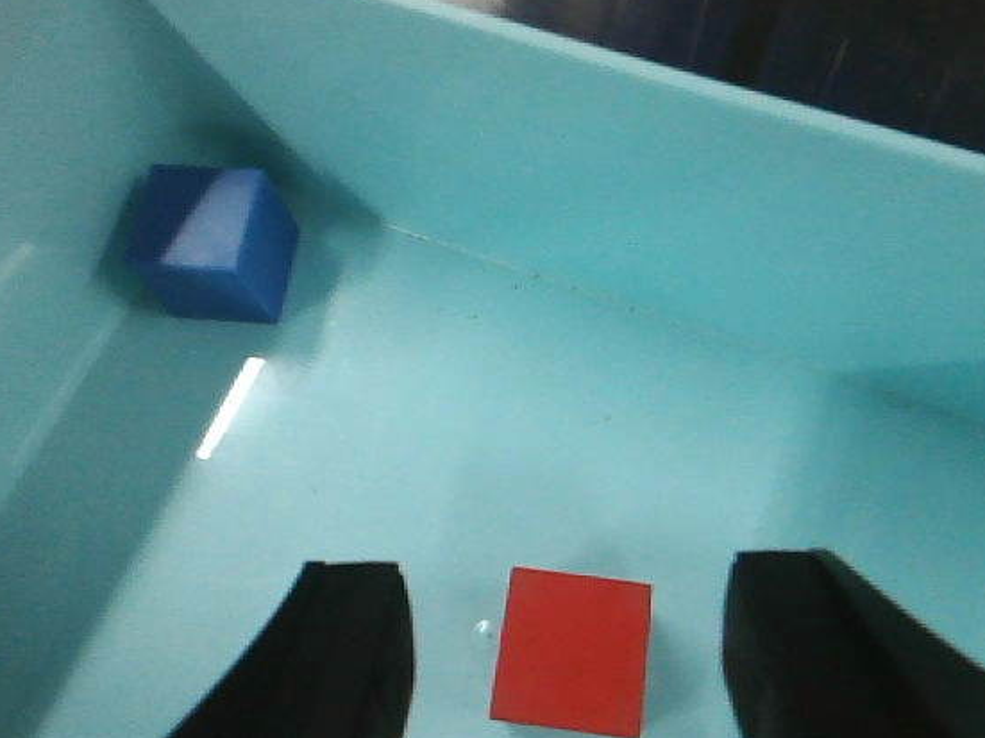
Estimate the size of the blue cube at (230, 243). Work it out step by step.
Actual size ≈ 4.8 cm
Edge pixels: (133, 238), (294, 247)
Apparent size = √((294 − 133)² + (247 − 238)²) = 161 px
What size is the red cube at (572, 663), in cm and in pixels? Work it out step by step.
Actual size ≈ 3.5 cm
Edge pixels: (564, 727), (585, 577)
Apparent size = √((585 − 564)² + (727 − 577)²) = 151 px
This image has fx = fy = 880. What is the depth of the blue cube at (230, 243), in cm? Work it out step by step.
Distance = focal length × actual size ÷ apparent size = 880 × 4.8 ÷ 161 = 26.2 cm
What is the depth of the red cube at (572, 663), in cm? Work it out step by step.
Distance = focal length × actual size ÷ apparent size = 880 × 3.5 ÷ 151 = 20.4 cm
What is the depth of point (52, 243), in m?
0.250
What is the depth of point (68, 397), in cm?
27.6
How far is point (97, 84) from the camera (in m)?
0.243
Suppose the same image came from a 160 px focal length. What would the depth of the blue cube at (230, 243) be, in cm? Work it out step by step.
Distance = focal length × actual size ÷ apparent size = 160 × 4.8 ÷ 161 = 4.8 cm
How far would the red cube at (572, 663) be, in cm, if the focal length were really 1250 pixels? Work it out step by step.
Distance = focal length × actual size ÷ apparent size = 1250 × 3.5 ÷ 151 = 29.0 cm
